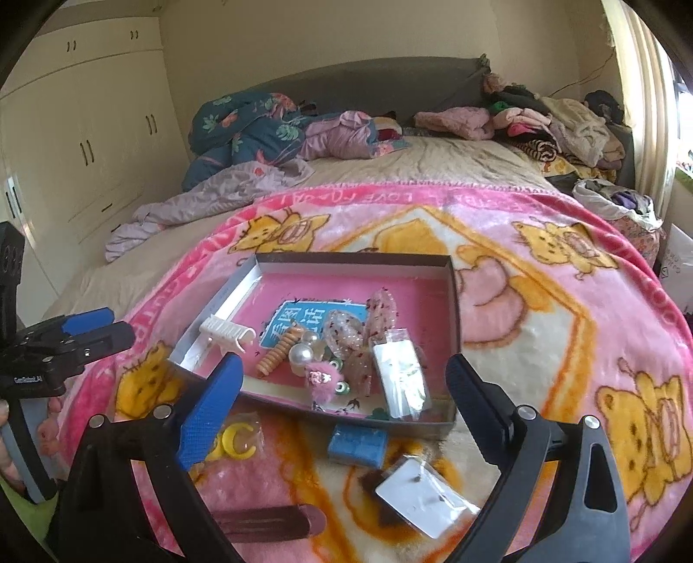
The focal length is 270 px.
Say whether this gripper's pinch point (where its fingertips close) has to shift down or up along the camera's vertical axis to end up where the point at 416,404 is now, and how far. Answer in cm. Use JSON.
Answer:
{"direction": "down", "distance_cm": 6.6}

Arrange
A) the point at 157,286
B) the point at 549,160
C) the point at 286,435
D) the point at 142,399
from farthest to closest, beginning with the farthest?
the point at 549,160 > the point at 157,286 > the point at 142,399 > the point at 286,435

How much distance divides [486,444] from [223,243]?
0.600m

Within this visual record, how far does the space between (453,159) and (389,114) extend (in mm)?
986

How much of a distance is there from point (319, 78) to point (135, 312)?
6.489 feet

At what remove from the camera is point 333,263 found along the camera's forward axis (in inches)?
15.03

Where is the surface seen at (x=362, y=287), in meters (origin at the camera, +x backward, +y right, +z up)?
(-0.358, 0.025, -0.004)

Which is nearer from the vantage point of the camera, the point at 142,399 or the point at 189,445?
the point at 189,445

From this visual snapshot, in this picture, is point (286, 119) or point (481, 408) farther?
point (286, 119)

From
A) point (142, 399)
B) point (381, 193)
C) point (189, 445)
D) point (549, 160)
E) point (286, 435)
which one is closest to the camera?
point (189, 445)

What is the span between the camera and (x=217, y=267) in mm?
473

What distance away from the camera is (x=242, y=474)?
0.181 meters

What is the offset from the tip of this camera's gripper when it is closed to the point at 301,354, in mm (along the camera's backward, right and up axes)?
(-113, -41, -29)

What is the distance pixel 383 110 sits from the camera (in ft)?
5.174

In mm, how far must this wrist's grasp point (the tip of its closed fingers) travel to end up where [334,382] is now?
103

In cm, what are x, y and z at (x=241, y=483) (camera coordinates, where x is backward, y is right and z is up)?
(-17.3, -9.0, -17.6)

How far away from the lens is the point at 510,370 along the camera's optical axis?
0.219 meters

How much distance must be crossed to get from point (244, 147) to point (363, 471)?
127.3 cm

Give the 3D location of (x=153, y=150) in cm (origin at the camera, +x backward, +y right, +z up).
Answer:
(-184.5, -185.0, 130.4)

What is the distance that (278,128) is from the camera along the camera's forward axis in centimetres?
108.4

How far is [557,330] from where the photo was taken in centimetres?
23.5

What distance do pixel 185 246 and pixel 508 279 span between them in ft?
2.495

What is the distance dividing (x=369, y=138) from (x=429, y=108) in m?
0.873

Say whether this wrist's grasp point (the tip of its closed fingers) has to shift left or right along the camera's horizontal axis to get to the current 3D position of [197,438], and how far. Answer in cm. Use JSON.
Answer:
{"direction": "left", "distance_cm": 4.9}

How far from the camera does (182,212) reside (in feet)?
2.760

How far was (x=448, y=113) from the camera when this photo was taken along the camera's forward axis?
4.087ft

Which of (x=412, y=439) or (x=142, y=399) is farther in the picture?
(x=142, y=399)
